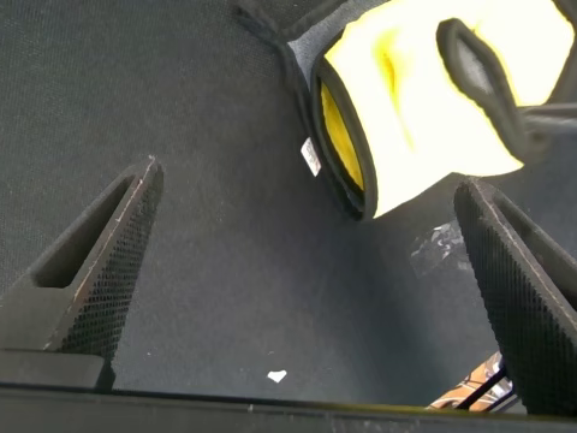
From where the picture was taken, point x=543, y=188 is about 13.9 inches away.
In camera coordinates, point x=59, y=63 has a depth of 9.0 inches.
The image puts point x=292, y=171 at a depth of 11.2 inches.
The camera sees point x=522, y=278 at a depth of 3.5 inches.
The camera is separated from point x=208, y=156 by 10.4 inches.
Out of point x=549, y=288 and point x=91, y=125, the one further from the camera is point x=91, y=125.
